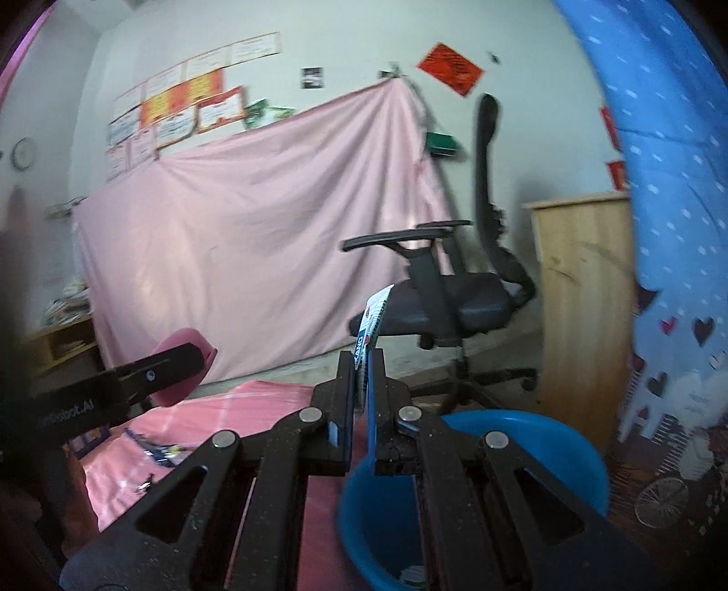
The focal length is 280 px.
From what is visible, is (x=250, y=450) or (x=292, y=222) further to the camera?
(x=292, y=222)

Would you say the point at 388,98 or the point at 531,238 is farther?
the point at 531,238

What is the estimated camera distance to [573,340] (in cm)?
49.8

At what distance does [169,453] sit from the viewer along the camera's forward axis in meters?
0.236

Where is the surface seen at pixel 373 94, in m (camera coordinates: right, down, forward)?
(0.071, -0.932, 1.097)

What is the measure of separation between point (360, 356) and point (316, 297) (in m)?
1.082

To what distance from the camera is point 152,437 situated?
0.287m

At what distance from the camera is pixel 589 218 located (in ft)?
1.292

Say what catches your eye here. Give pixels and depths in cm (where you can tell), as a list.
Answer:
- thin white-and-blue sachet (371, 325): 12.7 cm
- small black clip (146, 487)
- blue snack wrapper (159, 448): 24.7 cm
- blue bin (565, 456): 20.4 cm

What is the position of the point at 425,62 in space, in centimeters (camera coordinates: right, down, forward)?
(37.3, -126.3, 113.4)

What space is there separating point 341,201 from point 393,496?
1101mm

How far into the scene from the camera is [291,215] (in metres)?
1.144

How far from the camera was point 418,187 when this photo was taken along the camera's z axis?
1152mm

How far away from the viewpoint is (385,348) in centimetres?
130.9

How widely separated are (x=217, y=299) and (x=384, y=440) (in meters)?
1.251

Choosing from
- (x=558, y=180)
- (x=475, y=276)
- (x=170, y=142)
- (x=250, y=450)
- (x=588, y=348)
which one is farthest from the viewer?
(x=558, y=180)

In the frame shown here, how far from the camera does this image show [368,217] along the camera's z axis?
1.163 meters

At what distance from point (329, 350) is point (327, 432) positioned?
3.936ft
